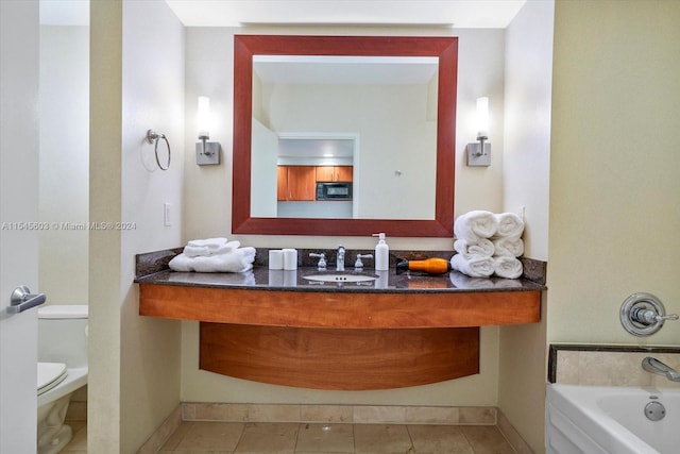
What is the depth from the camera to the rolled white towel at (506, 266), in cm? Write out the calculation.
Edges: (494, 267), (522, 267)
Actual size parallel to the image plane ≈ 14.0 cm
Size in the image = 522 - 494 = 28 px
Focal length ≈ 370 px
Depth = focal length × actual size / size in the image = 370 × 14.0 / 28 = 185.0 cm
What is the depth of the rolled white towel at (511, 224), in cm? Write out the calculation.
Edges: (496, 226), (524, 226)
Actual size parallel to the image plane ≈ 13.8 cm
Size in the image = 524 - 496 = 28 px
Depth = focal length × actual size / size in the image = 370 × 13.8 / 28 = 182.4 cm
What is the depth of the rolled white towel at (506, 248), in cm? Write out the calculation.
Edges: (494, 248), (524, 248)
Actual size parallel to the image plane ≈ 14.9 cm
Size in the image = 524 - 494 = 30 px
Depth = focal length × actual size / size in the image = 370 × 14.9 / 30 = 183.8 cm
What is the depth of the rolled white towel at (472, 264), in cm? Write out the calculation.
Edges: (450, 263), (494, 268)
Actual size parallel to the image plane ≈ 21.9 cm
Size in the image = √((494 - 450)² + (268 - 263)²) = 44 px
Depth = focal length × actual size / size in the image = 370 × 21.9 / 44 = 184.2 cm
